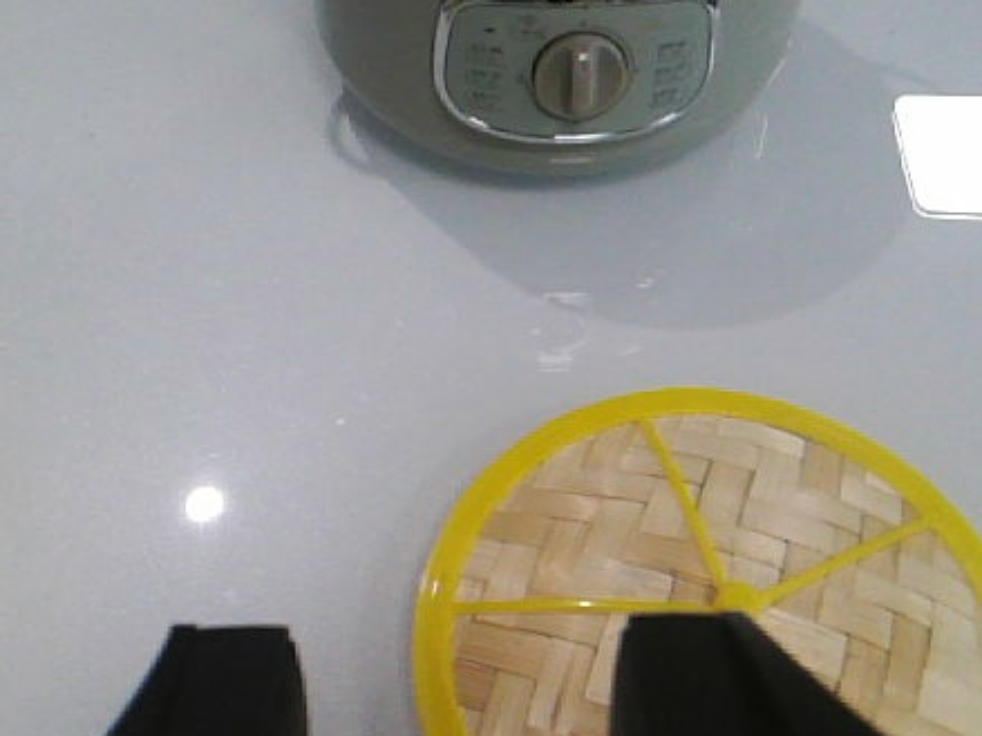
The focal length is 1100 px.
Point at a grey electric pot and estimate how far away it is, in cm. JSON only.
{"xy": [524, 30], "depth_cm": 45.7}
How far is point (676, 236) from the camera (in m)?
0.54
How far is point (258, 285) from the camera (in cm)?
52.0
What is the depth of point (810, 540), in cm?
40.6
